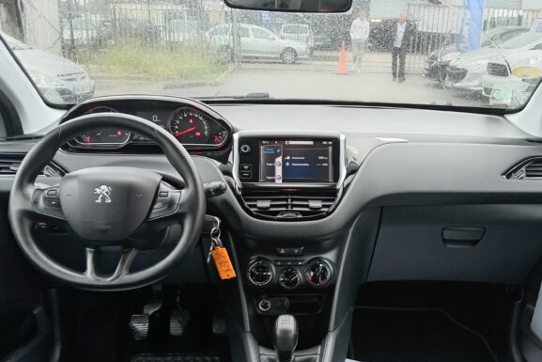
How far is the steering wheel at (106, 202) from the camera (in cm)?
101.0
